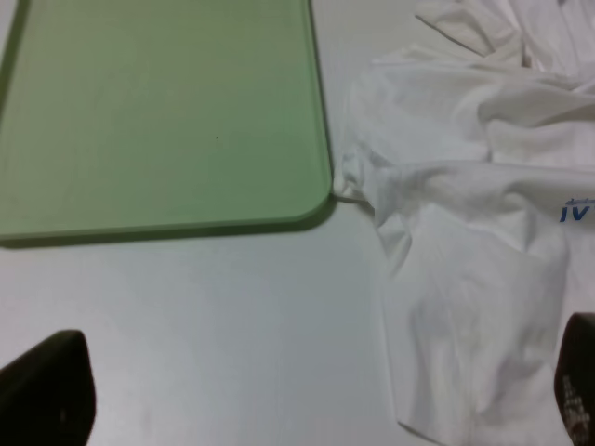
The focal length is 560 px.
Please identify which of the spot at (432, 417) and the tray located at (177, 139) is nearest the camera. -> spot at (432, 417)
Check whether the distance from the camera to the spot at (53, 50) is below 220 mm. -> No.
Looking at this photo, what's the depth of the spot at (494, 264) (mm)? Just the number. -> 404
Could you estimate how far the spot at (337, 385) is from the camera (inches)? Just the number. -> 14.3
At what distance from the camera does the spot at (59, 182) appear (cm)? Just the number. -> 44.3
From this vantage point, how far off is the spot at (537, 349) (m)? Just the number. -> 0.375
